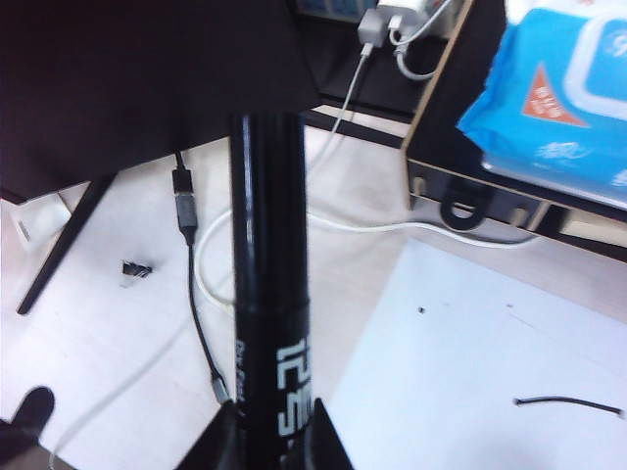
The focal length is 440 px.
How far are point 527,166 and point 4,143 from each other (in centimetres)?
44.0

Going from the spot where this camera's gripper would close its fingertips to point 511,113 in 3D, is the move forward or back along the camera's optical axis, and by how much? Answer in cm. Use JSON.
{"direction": "forward", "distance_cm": 18.5}

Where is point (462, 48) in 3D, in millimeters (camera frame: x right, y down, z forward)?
(114, -147, 355)

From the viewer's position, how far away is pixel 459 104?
34.3 centimetres

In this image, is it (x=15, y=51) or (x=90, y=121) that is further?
(x=90, y=121)

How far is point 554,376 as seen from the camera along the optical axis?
36.9 cm

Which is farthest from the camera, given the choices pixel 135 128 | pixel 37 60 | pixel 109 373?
pixel 109 373

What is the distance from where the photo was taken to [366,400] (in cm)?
39.5

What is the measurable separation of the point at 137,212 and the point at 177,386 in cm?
20.5

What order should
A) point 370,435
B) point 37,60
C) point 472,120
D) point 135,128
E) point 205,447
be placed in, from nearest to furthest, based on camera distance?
point 205,447
point 472,120
point 37,60
point 370,435
point 135,128

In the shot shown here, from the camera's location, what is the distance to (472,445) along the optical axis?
366mm

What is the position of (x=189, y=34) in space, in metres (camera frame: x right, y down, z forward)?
(-0.098, -0.150, 0.338)

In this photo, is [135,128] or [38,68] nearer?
[38,68]

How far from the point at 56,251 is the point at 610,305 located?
57.0 centimetres

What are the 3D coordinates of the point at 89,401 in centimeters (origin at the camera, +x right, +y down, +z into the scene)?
(-23.3, 17.1, 45.4)

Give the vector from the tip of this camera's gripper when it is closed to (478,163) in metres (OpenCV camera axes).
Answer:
(0.126, -0.089, 0.232)

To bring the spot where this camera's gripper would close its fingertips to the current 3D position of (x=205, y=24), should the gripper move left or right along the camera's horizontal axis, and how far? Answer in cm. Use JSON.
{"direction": "left", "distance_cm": 7.6}

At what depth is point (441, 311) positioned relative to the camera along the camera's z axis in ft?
1.333

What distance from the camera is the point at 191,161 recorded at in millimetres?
527

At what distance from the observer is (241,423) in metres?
0.086

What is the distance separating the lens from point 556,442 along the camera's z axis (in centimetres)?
35.3

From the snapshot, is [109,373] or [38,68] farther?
[109,373]

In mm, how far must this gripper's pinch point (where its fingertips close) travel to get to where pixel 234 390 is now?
355

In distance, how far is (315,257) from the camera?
45.1 cm

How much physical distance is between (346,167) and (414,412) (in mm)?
249

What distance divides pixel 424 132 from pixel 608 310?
0.219 m

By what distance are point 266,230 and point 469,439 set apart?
1.178 feet
